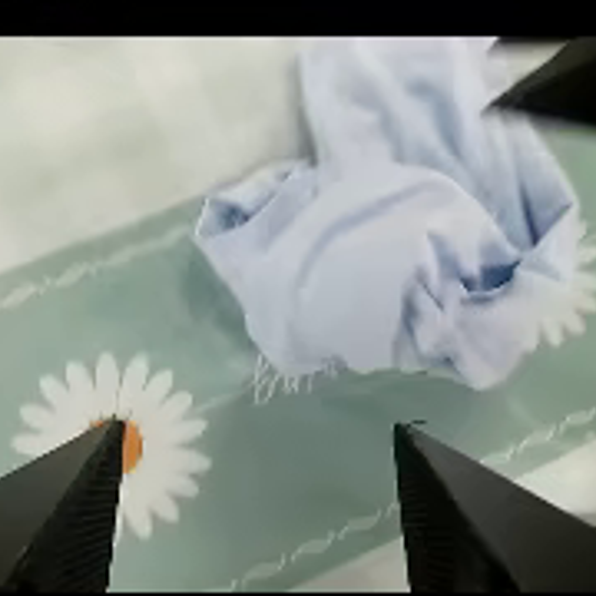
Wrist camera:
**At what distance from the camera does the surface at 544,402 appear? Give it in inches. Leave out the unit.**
21.7

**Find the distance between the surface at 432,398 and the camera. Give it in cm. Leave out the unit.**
53.4

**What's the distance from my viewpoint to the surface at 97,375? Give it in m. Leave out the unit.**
0.490

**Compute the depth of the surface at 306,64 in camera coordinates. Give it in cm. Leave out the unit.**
55.8

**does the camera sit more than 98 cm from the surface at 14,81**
no

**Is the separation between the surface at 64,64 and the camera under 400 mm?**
no

